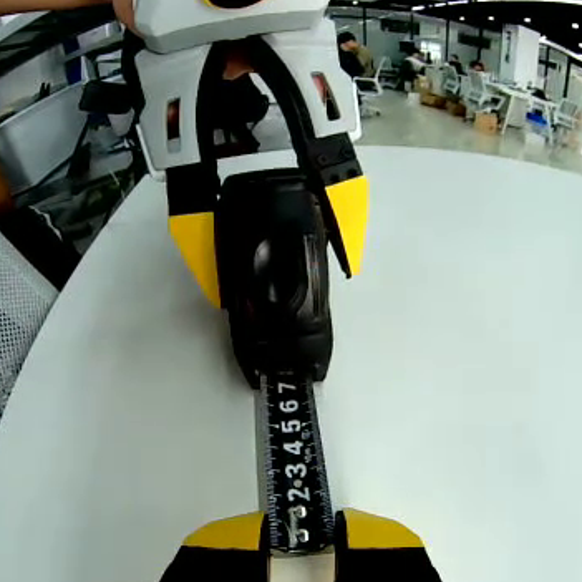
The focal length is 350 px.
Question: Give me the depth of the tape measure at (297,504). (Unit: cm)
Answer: 11.5 centimeters from the camera.

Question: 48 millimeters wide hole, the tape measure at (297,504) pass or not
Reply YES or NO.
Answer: YES.

